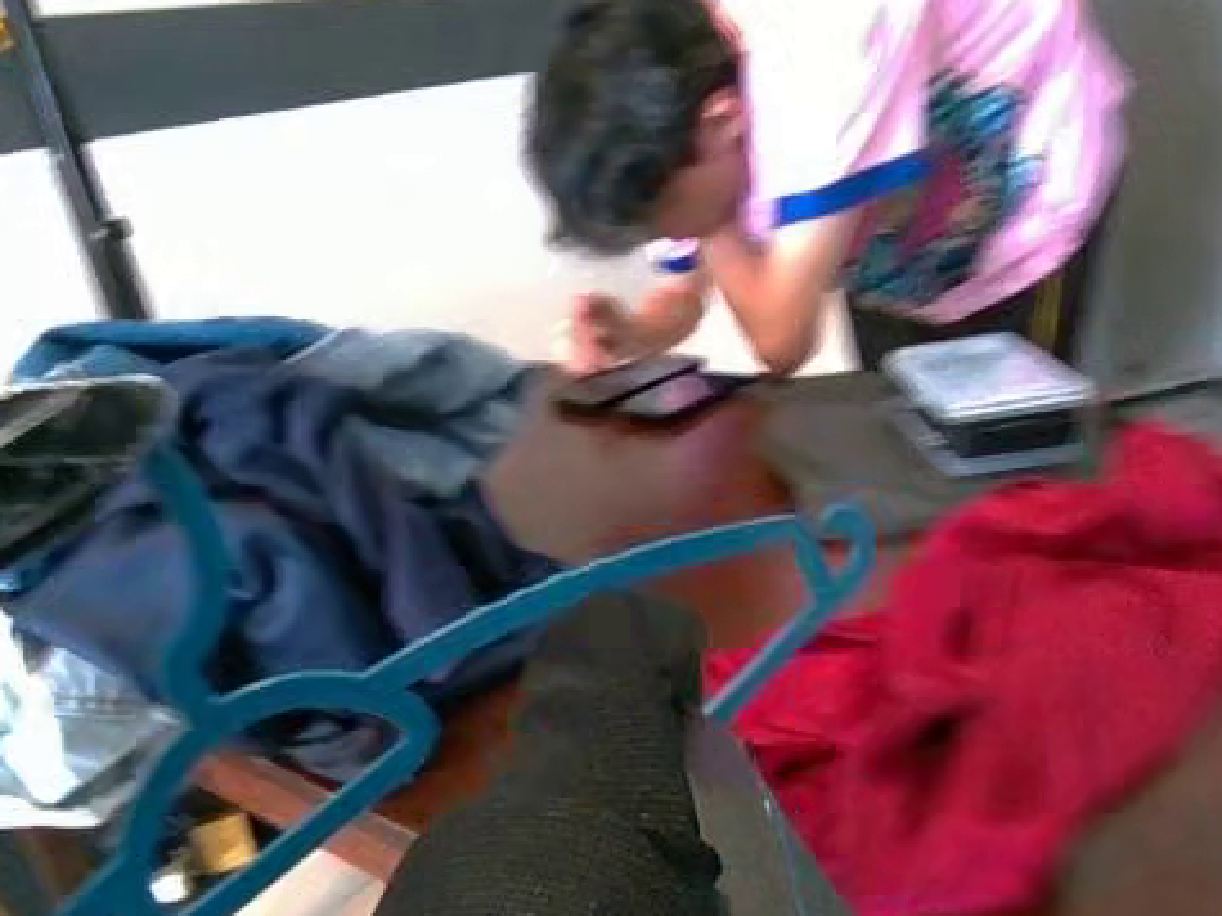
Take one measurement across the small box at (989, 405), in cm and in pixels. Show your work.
Real size ~ 13.5 cm
Endpoints: (895, 419), (1094, 390)
Size in pixels = sqrt((1094 - 895)**2 + (419 - 390)**2) = 201 px
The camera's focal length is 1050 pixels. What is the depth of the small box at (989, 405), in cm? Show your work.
Depth = focal length * real size / size in pixels = 1050 * 13.5 / 201 = 70.5 cm
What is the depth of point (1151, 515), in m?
0.493
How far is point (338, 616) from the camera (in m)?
0.468
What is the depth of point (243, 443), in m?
0.463
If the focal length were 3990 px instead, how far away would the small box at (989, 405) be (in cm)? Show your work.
Depth = focal length * real size / size in pixels = 3990 * 13.5 / 201 = 268.0 cm
